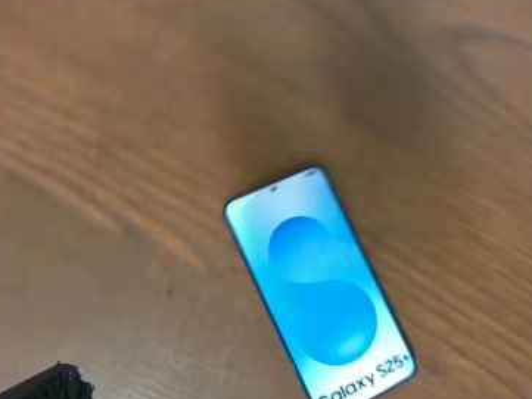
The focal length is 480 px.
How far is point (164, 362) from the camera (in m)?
0.299
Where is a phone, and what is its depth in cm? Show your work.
Position in the image: (348, 348)
Edge pixels: (271, 182), (371, 397)
Size in pixels = √((371 - 271)² + (397 - 182)²) = 237 px
Actual size ≈ 15.9 cm
Distance from the camera = focal length · actual size / size in pixels = 480 · 15.9 / 237 = 32.2 cm
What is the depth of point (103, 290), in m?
0.300
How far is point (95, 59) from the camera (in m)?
0.327
